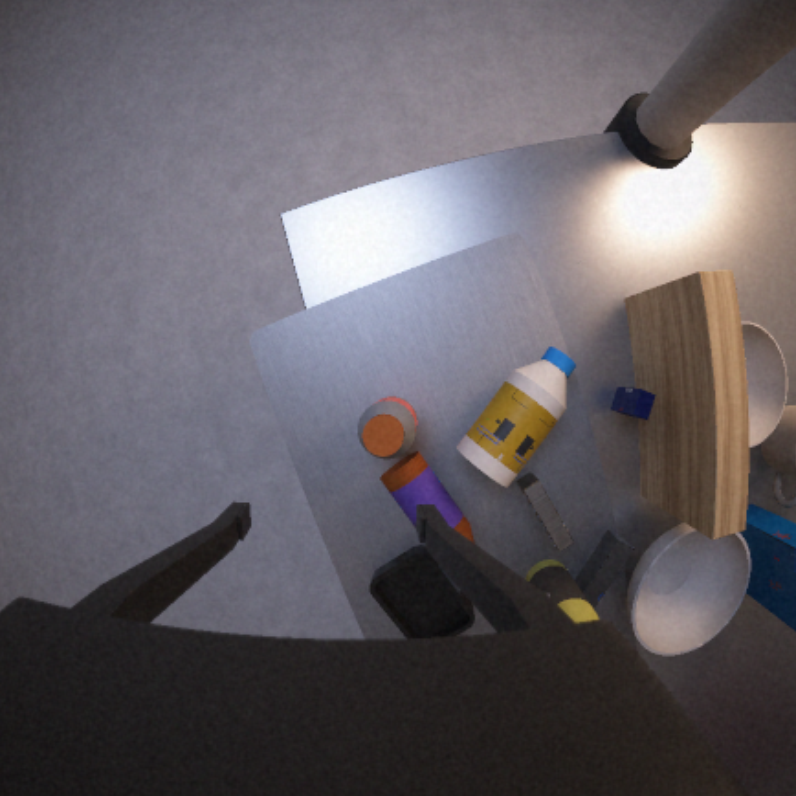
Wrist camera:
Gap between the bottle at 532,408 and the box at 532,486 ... 0.5 in
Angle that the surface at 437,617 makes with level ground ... 0°
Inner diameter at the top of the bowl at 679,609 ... 5.6 in
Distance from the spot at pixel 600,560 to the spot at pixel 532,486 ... 4.6 in
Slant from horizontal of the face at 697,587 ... 37°
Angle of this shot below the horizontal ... 85°
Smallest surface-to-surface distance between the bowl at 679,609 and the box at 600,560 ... 0.4 in
